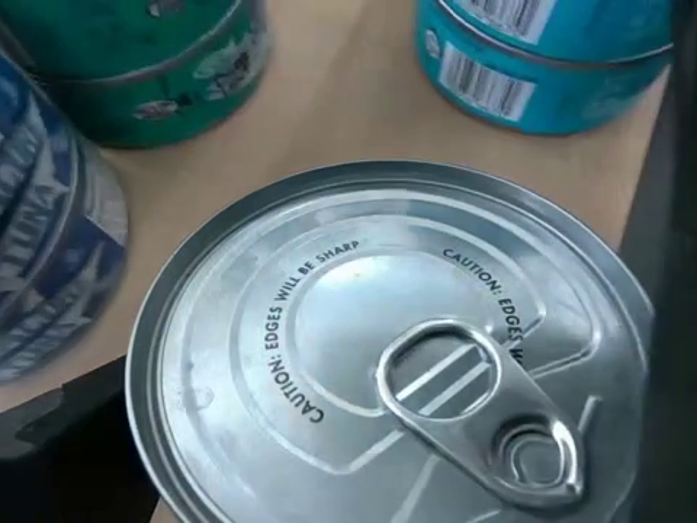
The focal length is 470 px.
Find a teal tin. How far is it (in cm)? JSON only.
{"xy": [540, 64], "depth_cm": 12.8}
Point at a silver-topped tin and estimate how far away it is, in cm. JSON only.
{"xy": [366, 379], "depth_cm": 7.8}
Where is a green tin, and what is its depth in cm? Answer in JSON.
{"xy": [148, 73], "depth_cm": 13.5}
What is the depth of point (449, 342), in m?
0.080
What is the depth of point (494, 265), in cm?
8.9
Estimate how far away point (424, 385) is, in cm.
7.7
